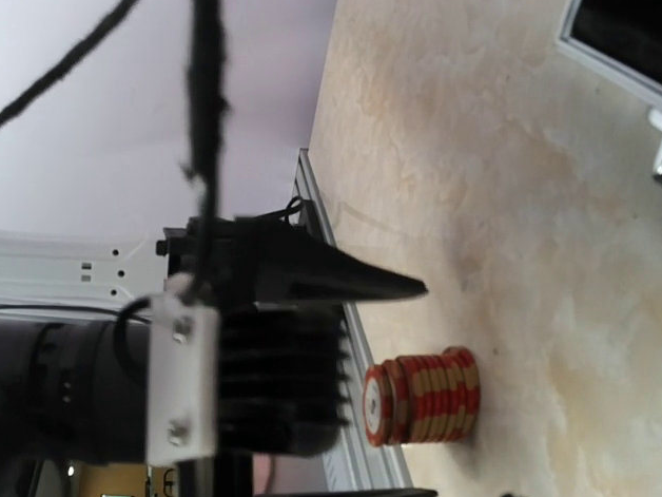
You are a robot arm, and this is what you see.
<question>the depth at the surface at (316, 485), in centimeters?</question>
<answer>Roughly 45.7 cm.</answer>
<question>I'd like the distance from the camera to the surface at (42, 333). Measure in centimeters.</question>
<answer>Roughly 18.9 cm.</answer>
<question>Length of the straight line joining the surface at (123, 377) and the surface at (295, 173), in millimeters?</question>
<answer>Roughly 566 mm.</answer>
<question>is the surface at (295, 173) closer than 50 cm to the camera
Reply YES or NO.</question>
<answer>NO.</answer>
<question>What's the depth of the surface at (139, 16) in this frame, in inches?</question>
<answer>Roughly 21.4 in.</answer>
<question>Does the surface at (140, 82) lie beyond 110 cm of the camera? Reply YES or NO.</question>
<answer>NO.</answer>
